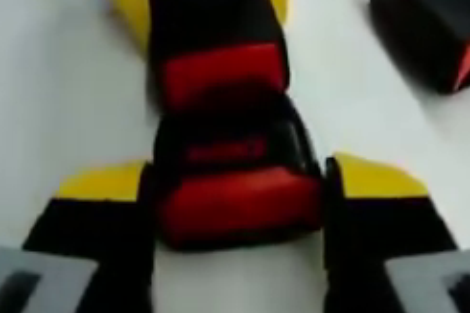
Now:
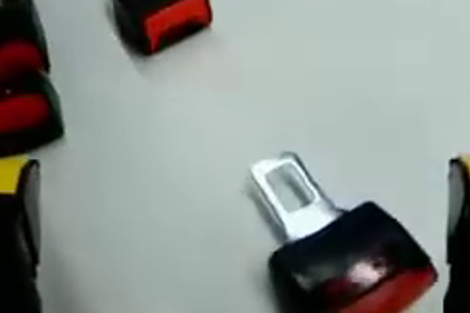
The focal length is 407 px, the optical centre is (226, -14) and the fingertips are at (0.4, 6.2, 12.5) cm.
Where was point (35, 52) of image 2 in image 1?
[273, 63]
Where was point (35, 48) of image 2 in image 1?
[273, 56]
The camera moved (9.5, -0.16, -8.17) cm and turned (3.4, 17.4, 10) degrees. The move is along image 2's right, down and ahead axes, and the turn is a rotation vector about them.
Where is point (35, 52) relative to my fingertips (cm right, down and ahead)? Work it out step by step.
Match in image 1: (273, 63)
Lens distortion: too large to triangulate
Depth by eye ≈ 22.5 cm
Right of the camera ≈ -11.6 cm
Down from the camera ≈ 4.0 cm
Offset = (right, down, depth) - fingertips = (-11.6, 4.0, 22.5) - (0.4, 6.2, 12.5) = (-12.0, -2.2, 10.0) cm
Between the fingers? no
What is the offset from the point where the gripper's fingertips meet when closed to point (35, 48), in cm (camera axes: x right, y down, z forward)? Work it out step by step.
Match in image 1: (273, 56)
Lens distortion: too large to triangulate
Depth by eye ≈ 22.5 cm
Right of the camera ≈ -11.5 cm
Down from the camera ≈ 3.8 cm
Offset = (right, down, depth) - fingertips = (-11.5, 3.8, 22.5) - (0.4, 6.2, 12.5) = (-11.9, -2.4, 10.0) cm
Between the fingers? no
